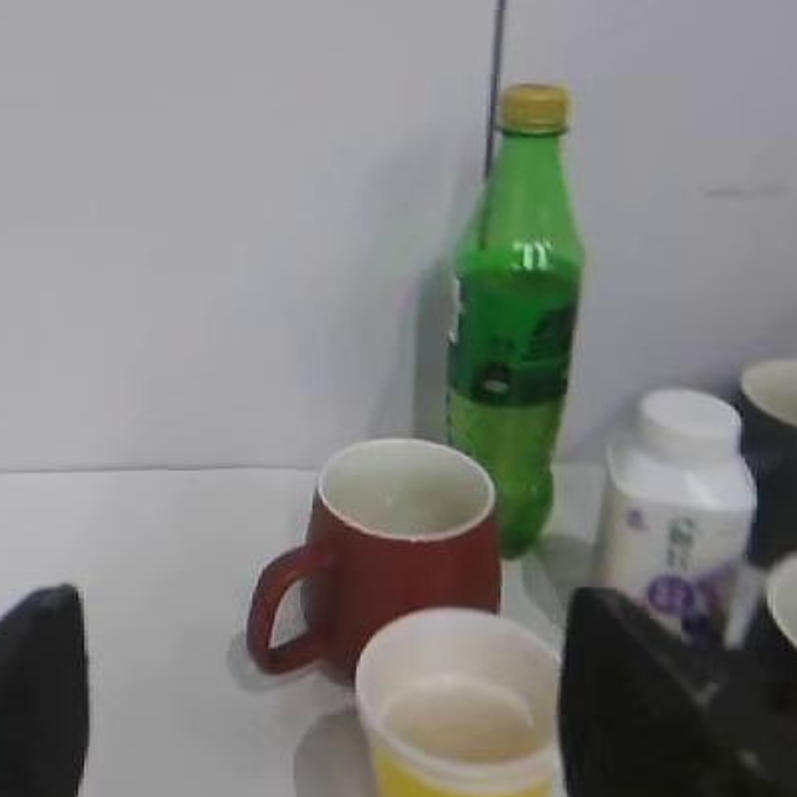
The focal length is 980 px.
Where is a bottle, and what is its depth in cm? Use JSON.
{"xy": [521, 257], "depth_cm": 45.7}
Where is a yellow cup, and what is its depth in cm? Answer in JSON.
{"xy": [453, 685], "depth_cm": 36.2}
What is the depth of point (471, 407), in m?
0.489
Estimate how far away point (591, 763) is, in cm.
10.7
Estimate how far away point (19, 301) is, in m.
0.565
